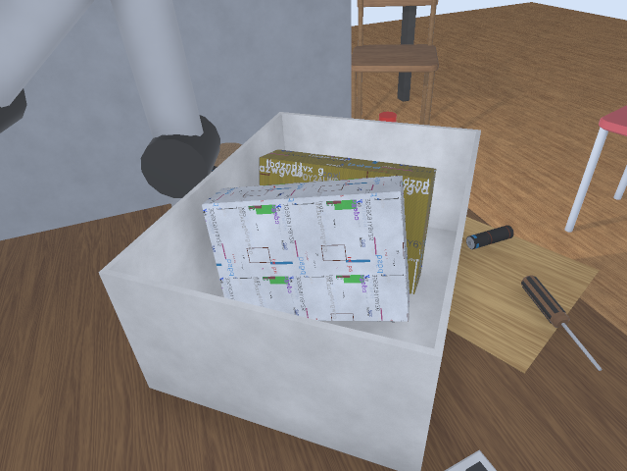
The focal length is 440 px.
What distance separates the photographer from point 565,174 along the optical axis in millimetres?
2141

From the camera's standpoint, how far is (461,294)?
0.591m

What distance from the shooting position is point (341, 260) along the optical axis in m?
0.487

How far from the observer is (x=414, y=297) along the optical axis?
0.587 metres

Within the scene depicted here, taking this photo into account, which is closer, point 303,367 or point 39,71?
point 303,367

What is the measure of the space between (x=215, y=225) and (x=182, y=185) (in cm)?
15.7

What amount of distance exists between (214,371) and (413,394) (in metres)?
0.193

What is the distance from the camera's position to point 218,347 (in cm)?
39.9

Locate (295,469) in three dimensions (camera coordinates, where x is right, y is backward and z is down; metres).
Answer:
(-0.017, -0.418, 0.220)

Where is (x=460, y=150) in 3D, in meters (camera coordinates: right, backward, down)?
(0.207, -0.624, -0.119)

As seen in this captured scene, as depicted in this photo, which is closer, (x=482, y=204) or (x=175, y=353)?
(x=175, y=353)

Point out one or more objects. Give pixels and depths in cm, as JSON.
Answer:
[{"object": "box", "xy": [314, 247], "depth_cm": 48.8}, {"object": "battery", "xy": [490, 236], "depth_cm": 66.0}, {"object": "screwdriver", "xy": [551, 309], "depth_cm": 53.8}]

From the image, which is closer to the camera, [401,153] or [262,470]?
[262,470]

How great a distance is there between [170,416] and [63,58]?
2.496 feet

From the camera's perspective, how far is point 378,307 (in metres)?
0.501

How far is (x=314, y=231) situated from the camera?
0.479 metres

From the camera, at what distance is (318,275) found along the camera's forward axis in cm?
50.1

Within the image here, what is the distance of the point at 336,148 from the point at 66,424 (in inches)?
19.64
